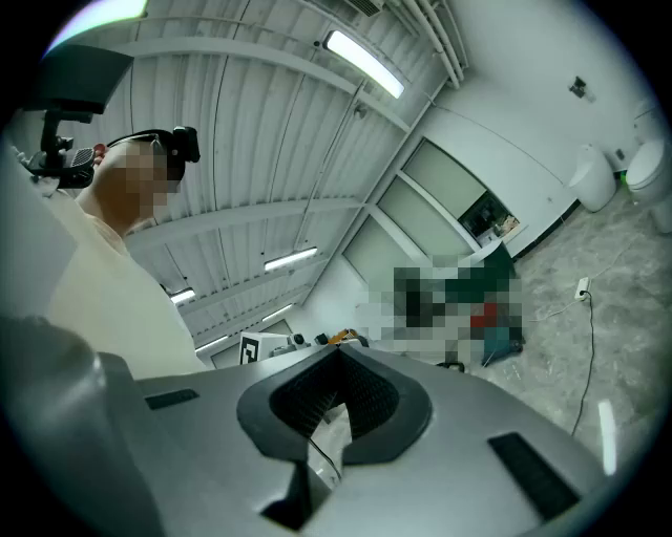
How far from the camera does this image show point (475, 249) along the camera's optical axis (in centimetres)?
214.3

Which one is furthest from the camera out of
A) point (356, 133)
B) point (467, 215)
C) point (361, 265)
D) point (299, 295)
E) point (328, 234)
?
point (299, 295)

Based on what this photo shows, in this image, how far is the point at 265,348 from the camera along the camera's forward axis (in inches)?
7.71

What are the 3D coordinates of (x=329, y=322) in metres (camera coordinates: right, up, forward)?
(-0.285, -2.096, 6.062)

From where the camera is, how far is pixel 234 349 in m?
4.942

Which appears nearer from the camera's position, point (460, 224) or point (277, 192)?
point (277, 192)

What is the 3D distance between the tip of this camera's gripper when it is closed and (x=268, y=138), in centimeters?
201.2

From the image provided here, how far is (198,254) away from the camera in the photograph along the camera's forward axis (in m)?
1.875

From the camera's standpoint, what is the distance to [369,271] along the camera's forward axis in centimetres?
418.1

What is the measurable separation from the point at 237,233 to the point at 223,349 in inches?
202.66

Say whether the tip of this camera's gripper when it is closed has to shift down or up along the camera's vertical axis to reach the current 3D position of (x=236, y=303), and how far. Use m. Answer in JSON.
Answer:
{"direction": "down", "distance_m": 0.848}

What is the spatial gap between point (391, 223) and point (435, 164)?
1.431m

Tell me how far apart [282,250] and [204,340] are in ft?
12.136

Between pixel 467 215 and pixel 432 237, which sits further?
pixel 432 237

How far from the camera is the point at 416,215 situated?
9.299 feet

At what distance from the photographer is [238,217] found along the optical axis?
67.81 inches

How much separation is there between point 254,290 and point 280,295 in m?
1.404

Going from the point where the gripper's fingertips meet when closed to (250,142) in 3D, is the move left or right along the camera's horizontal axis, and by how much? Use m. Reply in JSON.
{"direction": "left", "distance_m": 0.863}

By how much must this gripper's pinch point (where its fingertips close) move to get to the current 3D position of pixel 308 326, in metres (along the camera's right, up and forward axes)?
(-1.114, -2.231, 5.949)

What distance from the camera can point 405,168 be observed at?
266.8 centimetres

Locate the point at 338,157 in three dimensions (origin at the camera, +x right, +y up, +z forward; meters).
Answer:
(0.033, 1.677, 2.100)

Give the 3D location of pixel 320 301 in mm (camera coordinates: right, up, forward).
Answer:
(-600, -1238, 5998)

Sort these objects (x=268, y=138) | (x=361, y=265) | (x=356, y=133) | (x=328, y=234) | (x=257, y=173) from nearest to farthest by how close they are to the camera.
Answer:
(x=268, y=138) → (x=257, y=173) → (x=356, y=133) → (x=328, y=234) → (x=361, y=265)

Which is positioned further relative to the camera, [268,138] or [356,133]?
[356,133]

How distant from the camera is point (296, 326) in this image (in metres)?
5.904

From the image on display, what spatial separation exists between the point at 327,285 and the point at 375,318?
2228mm

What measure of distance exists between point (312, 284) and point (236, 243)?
357.0 cm
